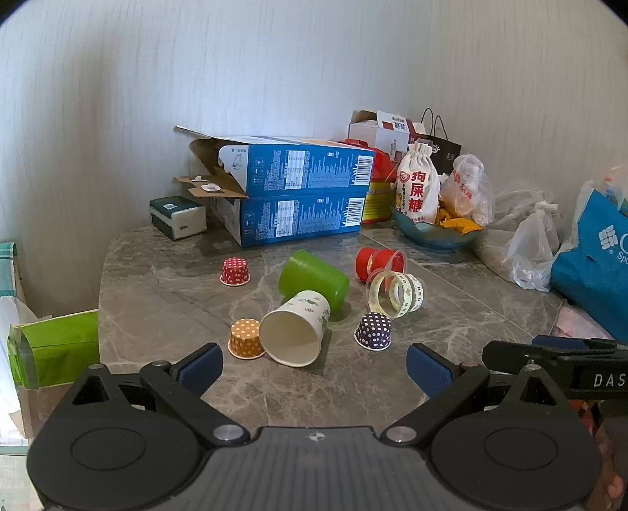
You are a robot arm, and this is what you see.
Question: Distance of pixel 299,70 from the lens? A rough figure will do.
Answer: 69 centimetres

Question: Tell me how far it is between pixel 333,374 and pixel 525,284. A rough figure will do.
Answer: 52 centimetres

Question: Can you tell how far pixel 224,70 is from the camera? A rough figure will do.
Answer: 58 centimetres

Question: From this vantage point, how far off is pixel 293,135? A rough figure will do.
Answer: 79 centimetres

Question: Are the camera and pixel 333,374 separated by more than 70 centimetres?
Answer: no

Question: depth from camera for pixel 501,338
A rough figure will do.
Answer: 40 centimetres

